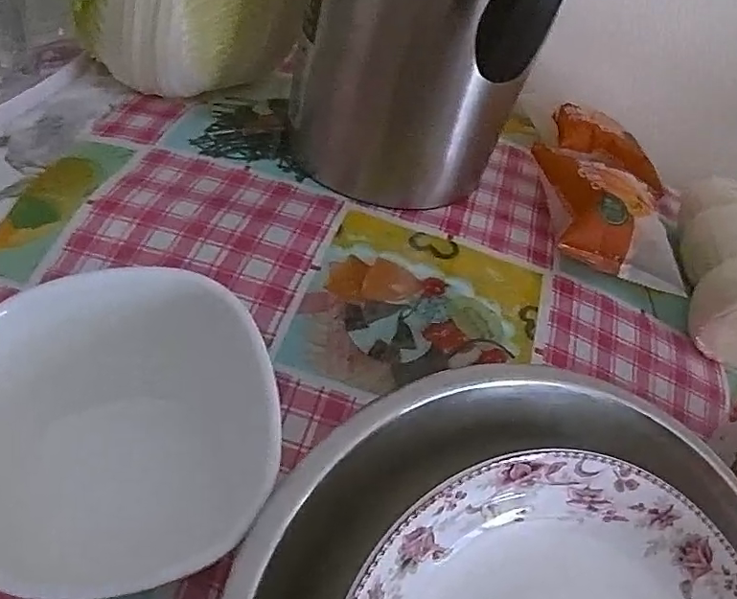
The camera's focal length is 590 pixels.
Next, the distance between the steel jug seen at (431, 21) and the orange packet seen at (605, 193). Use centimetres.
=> About 14.1 centimetres, straight-line.
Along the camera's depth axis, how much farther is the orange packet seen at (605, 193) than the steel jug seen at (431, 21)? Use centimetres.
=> The orange packet seen at (605, 193) is 6.3 centimetres farther back.
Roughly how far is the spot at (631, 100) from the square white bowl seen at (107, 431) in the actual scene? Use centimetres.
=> Roughly 44.9 centimetres.
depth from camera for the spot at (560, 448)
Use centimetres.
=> I'd estimate 19.2 centimetres.
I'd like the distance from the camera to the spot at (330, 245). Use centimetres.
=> Its depth is about 30.7 centimetres.
